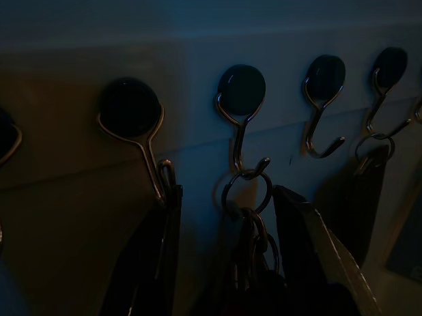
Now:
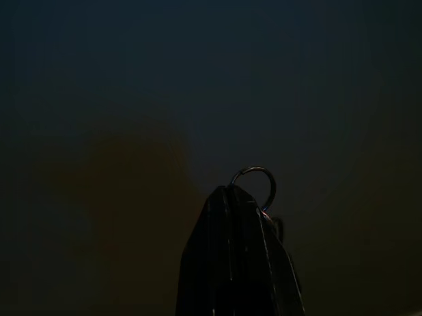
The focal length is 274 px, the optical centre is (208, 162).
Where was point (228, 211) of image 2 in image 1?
on the gripper
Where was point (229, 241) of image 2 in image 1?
on the gripper
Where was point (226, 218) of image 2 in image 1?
on the gripper
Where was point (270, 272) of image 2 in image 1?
on the gripper
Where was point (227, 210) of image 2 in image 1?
on the gripper
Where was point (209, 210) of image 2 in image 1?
on the gripper
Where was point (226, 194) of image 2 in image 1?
on the gripper
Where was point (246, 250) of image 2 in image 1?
on the gripper
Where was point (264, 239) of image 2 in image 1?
on the gripper
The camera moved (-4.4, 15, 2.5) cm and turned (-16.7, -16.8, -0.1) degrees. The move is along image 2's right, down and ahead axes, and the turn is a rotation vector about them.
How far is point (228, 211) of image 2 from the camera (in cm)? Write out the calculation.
In image 1: it moves with the camera, so can't triangulate
Estimated depth: about 8.8 cm
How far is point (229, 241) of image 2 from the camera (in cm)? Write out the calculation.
In image 1: it moves with the camera, so can't triangulate
Estimated depth: about 7.7 cm
